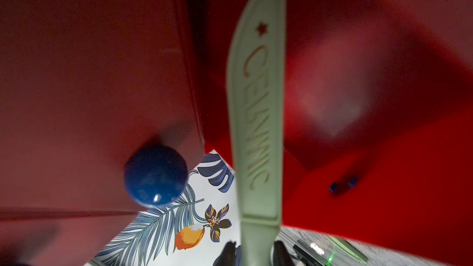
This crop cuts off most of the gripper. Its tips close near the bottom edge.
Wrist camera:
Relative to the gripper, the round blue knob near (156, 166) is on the left.
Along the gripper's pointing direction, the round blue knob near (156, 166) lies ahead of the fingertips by 12 millimeters.
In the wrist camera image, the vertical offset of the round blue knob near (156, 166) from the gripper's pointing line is 41 millimeters up.
